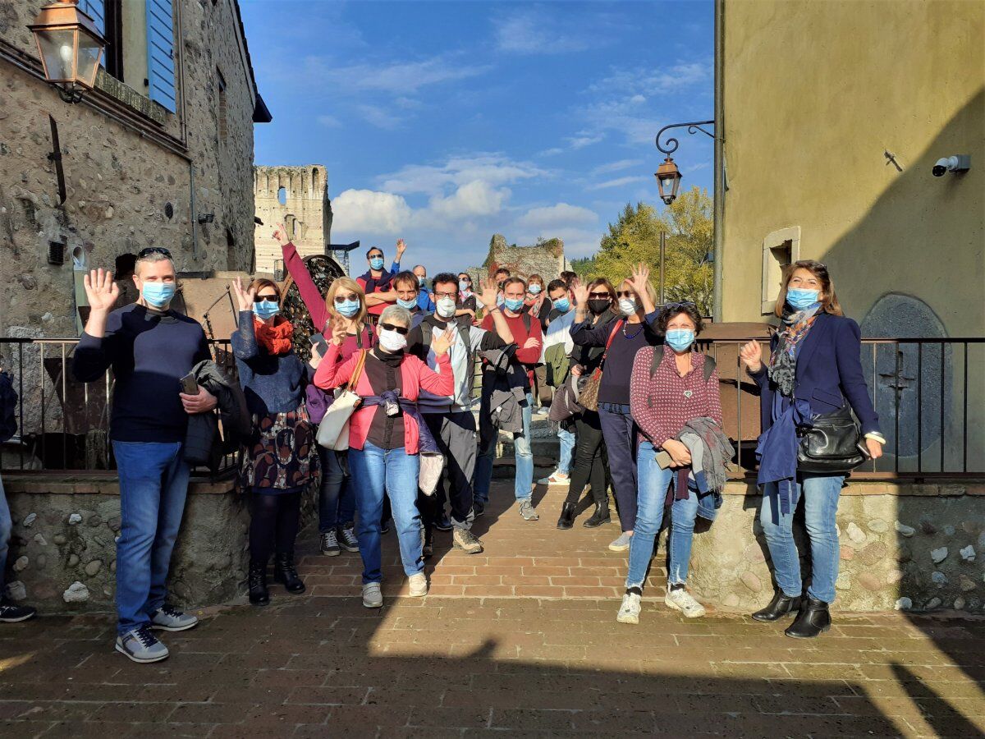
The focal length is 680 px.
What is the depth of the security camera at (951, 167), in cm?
566.8
